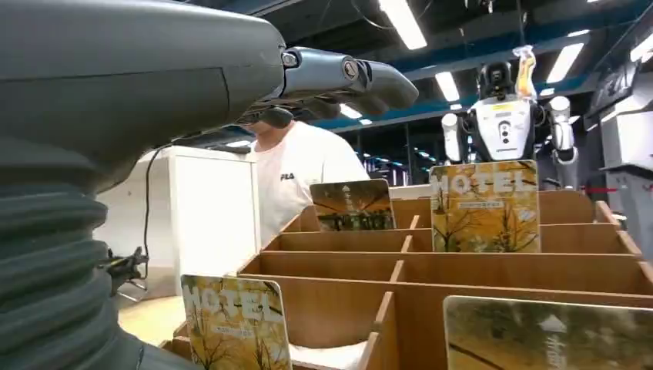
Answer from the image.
- quick q: the surface at (528, 141) farther from cam than the surface at (140, 331)?
- yes
